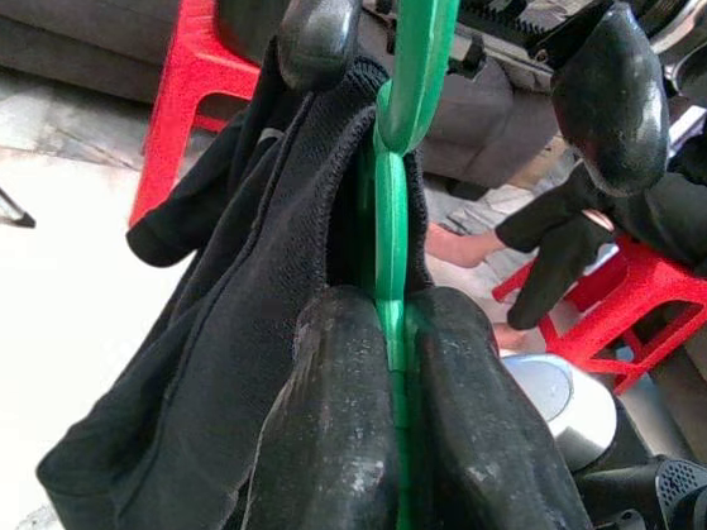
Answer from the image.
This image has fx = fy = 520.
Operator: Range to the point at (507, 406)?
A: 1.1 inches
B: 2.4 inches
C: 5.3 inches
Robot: B
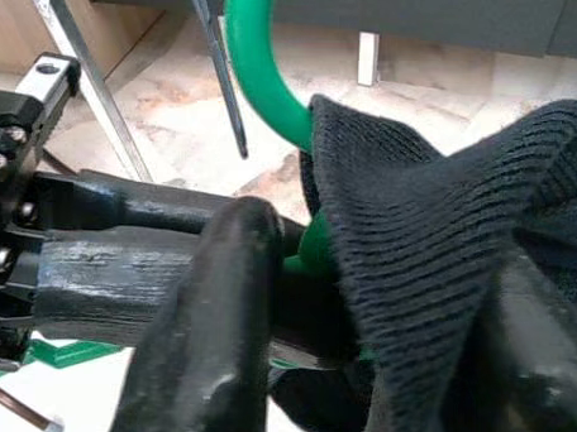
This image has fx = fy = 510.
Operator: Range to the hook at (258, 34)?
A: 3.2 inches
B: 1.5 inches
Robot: A
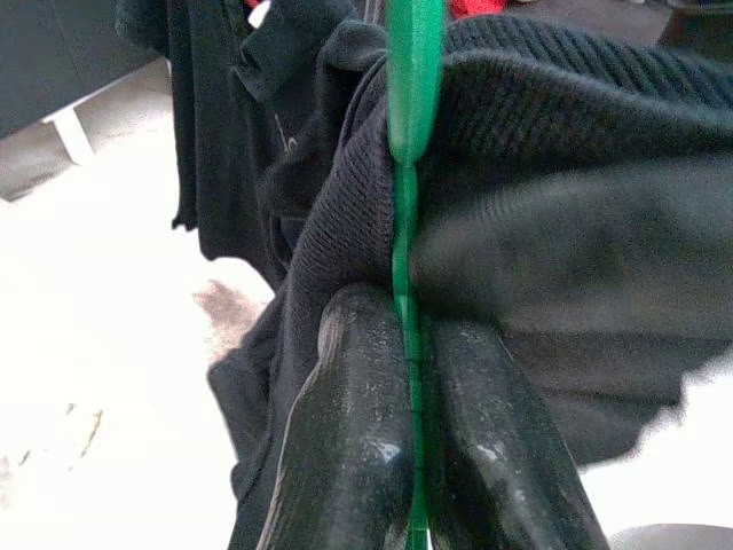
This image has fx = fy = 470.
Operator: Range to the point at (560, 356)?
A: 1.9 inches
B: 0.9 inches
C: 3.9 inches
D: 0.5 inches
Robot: C
